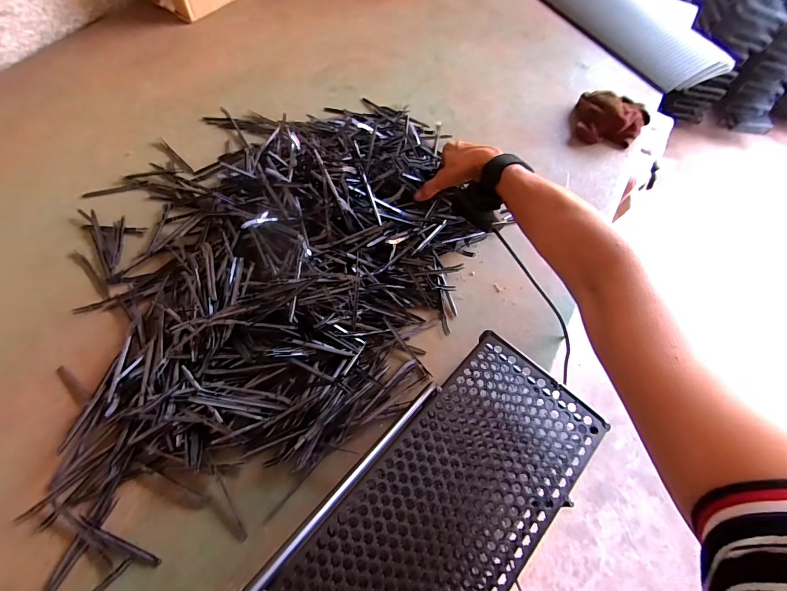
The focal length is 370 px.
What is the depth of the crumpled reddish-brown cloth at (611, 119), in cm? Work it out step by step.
Endpoints: (574, 119), (650, 119)
True size ≈ 13.1 cm
Size in pixels = 650 − 574 = 76 px
Distance = focal length × true size / size in pixels = 370 × 13.1 / 76 = 63.8 cm
